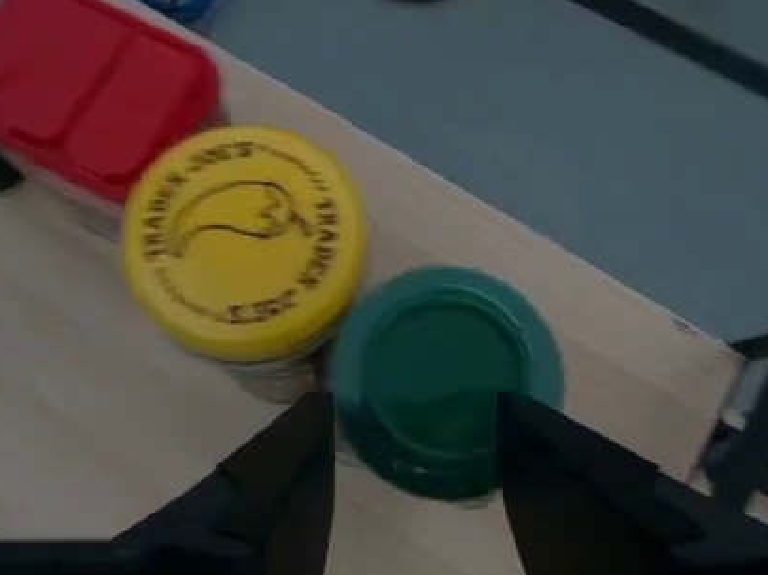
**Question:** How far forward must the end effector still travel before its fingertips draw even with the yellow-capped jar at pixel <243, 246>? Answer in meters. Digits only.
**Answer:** 0.019

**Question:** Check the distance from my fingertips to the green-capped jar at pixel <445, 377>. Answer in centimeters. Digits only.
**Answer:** 0.9

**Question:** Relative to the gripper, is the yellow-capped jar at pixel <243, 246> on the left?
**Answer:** yes

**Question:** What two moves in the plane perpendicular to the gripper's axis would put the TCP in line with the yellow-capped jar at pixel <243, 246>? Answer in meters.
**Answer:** left by 0.033 and up by 0.026

